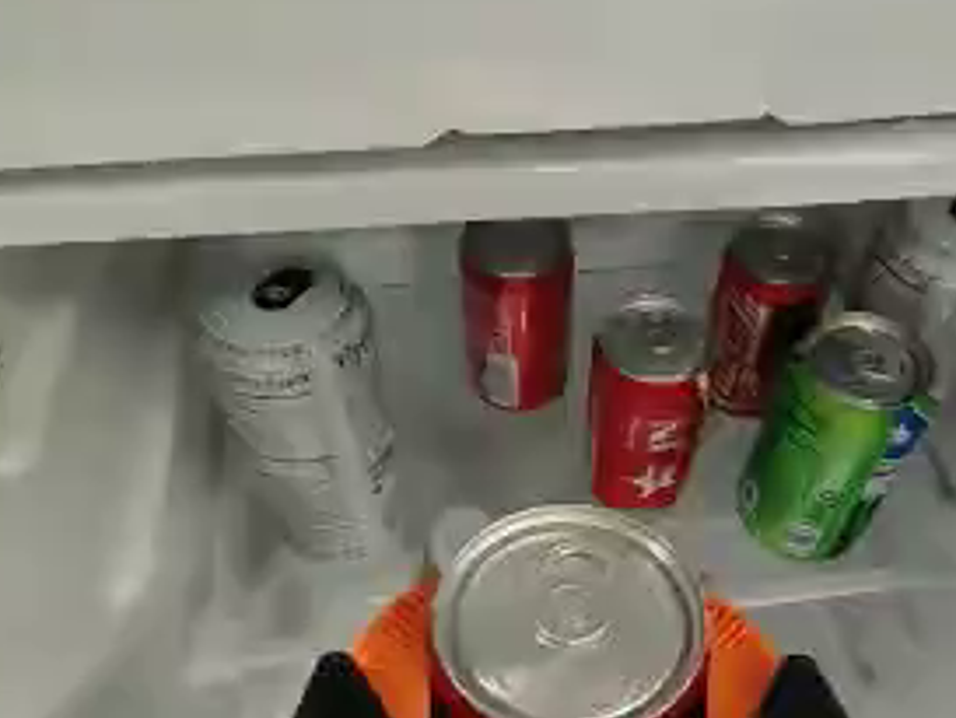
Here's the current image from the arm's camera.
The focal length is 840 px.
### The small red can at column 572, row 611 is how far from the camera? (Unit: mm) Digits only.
140

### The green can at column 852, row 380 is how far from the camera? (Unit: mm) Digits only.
343

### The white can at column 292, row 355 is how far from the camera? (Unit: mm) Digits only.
298

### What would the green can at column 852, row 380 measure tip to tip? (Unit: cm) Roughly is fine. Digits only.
12

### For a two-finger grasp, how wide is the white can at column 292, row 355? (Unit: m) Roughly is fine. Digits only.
0.06

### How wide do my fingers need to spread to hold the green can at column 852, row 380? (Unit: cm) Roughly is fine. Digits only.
5

